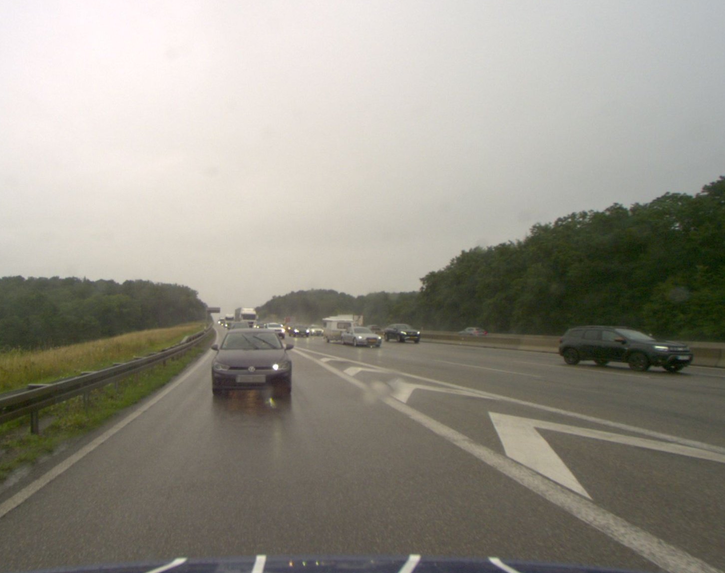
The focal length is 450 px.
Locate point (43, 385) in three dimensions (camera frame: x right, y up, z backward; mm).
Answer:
(-8718, -2639, -10599)

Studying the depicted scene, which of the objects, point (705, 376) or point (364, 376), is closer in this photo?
point (364, 376)

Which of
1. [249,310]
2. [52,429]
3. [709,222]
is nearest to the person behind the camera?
[52,429]

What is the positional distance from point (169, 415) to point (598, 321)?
93934 mm

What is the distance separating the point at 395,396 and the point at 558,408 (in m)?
3.02

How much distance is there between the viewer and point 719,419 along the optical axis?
9530 mm

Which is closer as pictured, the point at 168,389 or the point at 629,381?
the point at 168,389

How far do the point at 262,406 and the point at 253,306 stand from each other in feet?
219

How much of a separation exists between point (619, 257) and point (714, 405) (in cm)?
8428

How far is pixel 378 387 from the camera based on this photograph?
1171 centimetres

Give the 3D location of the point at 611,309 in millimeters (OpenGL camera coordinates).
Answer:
(39723, -4404, -87889)

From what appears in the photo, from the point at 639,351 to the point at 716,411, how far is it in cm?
939

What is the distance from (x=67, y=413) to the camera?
6.52 meters

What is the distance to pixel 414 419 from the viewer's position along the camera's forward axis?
7898 mm

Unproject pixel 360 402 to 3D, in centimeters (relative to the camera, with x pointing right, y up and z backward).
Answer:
(-16, -242, -948)

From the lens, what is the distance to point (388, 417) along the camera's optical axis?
8051 millimetres

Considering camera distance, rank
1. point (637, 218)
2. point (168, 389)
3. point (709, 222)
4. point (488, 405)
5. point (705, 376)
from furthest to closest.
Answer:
point (637, 218)
point (709, 222)
point (705, 376)
point (168, 389)
point (488, 405)

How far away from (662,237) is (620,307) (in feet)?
43.1

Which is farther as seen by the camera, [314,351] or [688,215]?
[688,215]

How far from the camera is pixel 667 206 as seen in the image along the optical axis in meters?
80.9

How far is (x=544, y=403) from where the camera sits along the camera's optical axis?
9996mm

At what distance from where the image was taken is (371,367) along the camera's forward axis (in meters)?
16.6

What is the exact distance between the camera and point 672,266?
268 feet
